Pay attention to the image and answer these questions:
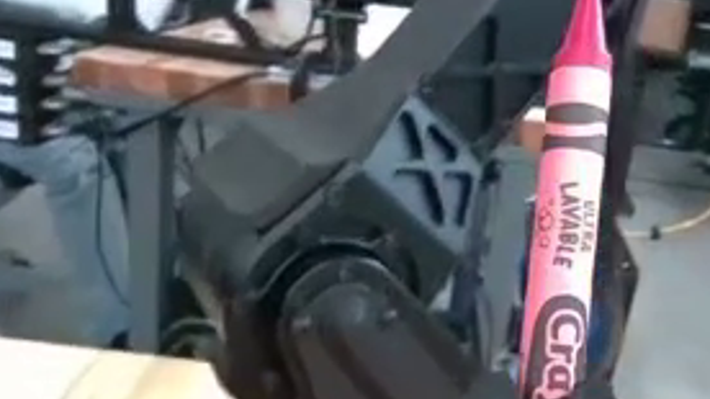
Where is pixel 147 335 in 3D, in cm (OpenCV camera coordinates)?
(-34.5, 23.4, 146.6)

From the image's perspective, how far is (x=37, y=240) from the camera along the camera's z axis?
6.815ft

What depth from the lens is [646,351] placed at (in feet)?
7.80

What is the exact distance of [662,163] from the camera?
4.10 meters

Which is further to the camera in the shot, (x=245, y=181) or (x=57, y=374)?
(x=57, y=374)

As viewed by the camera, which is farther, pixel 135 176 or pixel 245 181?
pixel 135 176

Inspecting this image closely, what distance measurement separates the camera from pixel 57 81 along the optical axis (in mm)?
1467

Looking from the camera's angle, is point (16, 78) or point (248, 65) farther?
point (16, 78)

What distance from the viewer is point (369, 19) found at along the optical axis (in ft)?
4.86

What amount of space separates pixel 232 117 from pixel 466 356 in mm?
1098

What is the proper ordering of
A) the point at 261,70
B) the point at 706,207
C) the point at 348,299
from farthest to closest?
the point at 706,207, the point at 261,70, the point at 348,299

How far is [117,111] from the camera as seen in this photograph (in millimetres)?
1494

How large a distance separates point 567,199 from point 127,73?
1.31 meters

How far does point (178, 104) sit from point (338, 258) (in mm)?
1136

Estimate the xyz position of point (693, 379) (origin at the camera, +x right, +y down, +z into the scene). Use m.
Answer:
(0.949, 0.502, 2.213)

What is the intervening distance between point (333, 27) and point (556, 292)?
4.289 ft

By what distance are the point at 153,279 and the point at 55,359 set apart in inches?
39.84

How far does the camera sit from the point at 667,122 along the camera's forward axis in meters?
4.01

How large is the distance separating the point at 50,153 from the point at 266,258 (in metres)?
1.39

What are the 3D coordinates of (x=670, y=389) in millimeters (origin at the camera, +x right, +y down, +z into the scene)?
(857, 515, 2154)

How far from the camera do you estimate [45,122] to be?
4.844 feet

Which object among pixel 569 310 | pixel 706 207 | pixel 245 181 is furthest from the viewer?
pixel 706 207

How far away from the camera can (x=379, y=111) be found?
0.763 feet
